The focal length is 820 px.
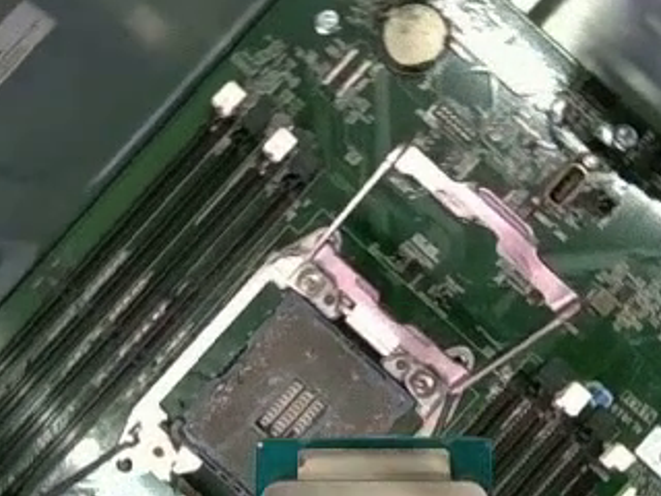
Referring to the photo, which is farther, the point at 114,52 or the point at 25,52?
the point at 114,52

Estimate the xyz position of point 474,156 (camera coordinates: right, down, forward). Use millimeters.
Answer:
(45, -29, 259)

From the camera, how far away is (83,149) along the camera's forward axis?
222mm

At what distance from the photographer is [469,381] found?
25.6cm

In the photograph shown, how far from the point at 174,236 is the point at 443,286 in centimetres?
8.6

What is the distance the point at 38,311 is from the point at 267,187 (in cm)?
8.1

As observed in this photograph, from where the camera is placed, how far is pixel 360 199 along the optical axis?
259mm

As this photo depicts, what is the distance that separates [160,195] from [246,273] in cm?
3.6

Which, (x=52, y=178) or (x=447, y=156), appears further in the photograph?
(x=447, y=156)

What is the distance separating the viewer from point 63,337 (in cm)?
25.5

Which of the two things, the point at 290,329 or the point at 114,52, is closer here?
the point at 114,52

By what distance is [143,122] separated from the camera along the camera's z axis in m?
0.250

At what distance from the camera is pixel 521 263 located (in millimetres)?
258

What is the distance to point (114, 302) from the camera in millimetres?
256

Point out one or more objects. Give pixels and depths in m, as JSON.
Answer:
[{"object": "cpu cover", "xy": [505, 232], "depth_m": 0.259}]

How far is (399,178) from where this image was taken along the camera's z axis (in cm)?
25.9

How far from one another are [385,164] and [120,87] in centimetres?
8.6

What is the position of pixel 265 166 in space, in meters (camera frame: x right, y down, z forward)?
(-0.020, -0.025, 0.251)
